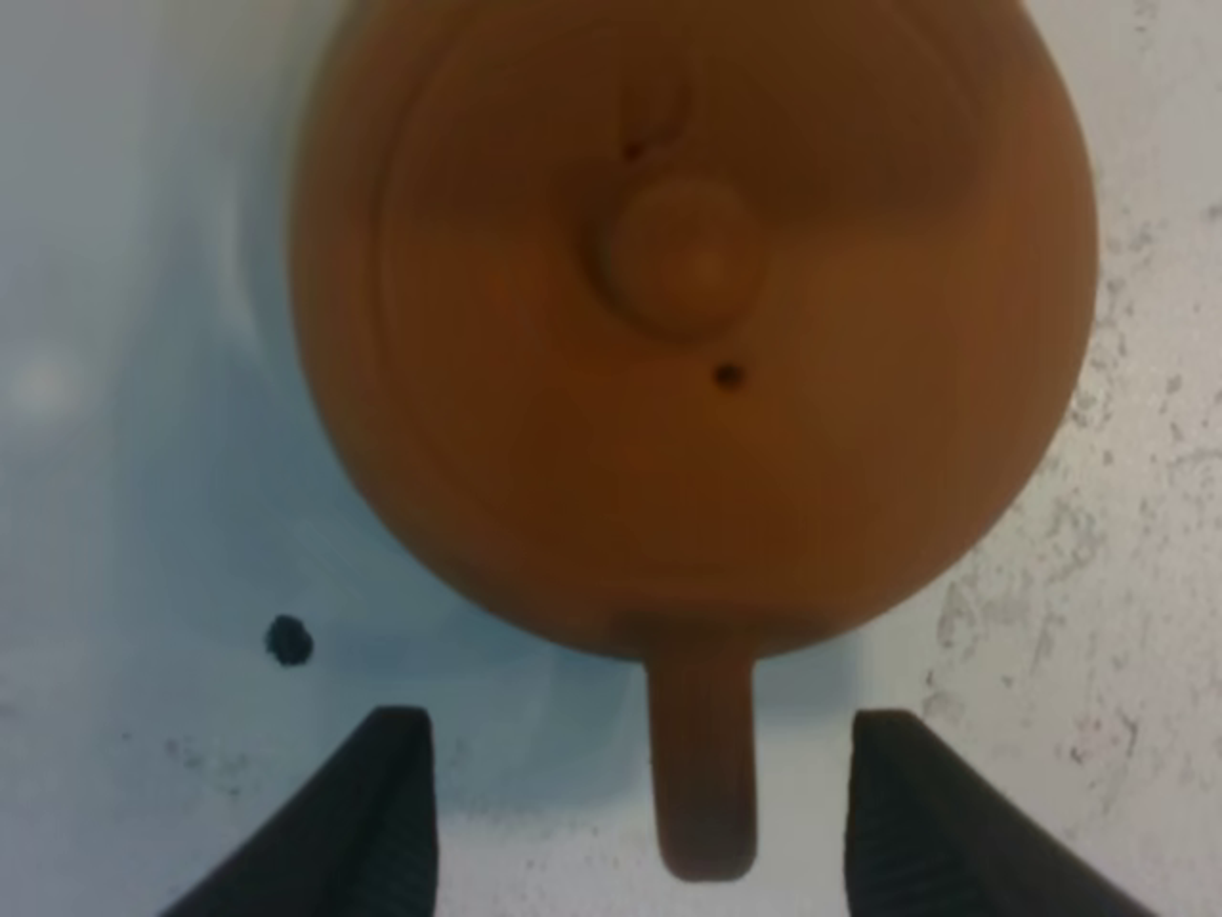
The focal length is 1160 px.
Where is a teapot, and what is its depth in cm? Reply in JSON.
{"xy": [686, 306], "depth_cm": 10.3}
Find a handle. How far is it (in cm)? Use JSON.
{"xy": [701, 767], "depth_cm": 12.1}
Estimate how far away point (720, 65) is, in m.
0.104
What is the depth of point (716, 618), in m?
0.115
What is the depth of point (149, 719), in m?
0.187
